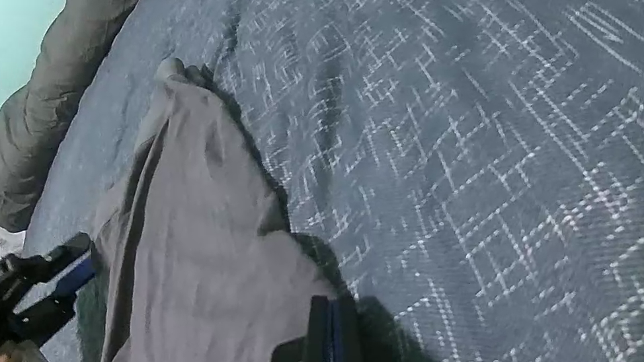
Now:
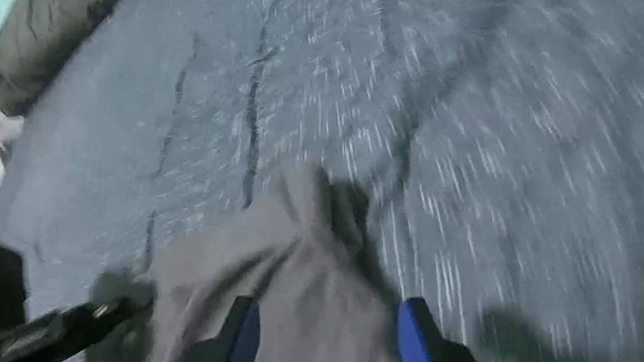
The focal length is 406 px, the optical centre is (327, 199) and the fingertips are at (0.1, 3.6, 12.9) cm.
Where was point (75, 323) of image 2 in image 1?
[28, 263]
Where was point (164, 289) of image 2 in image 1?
[98, 229]
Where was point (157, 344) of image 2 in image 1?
[109, 289]
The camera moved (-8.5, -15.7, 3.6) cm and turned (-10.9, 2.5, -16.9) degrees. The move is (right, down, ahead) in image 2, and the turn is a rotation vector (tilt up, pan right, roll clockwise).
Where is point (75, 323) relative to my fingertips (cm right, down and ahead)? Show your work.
Same point in image 1: (28, 263)
Lens distortion: too large to triangulate
Depth by eye ~ 22.4 cm
Right of the camera ~ -16.9 cm
Down from the camera ~ 8.3 cm
From the fingertips = (right, down, depth) - fingertips = (-16.9, 8.3, 22.4) - (0.1, 3.6, 12.9) = (-17.0, 4.7, 9.5) cm
If I closed now, would that point be between the fingertips? no
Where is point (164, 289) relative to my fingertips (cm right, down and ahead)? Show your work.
Same point in image 1: (98, 229)
Lens distortion: large, but it has little effect on this depth
Without the rotation = (98, 229) rotated by (10.9, -2.5, 16.9) degrees = (82, 78)
Shift in y = 78 - 289 = -211 px
Pixels from centre = 78 - 199 = -121 px
Depth = (focal length * move down - pixels from centre * move ahead) / shift = (406 * (-15.7) - (-121) * 3.6) / (-211) = (-6374.2 - (-435.6)) / (-211) = -5938.6 / (-211) = 28.1 cm
Right of the camera ~ -12.2 cm
Down from the camera ~ 6.7 cm
From the fingertips = (right, down, depth) - fingertips = (-12.2, 6.7, 28.1) - (0.1, 3.6, 12.9) = (-12.3, 3.1, 15.2) cm
If I closed now, would that point be between the fingertips? no
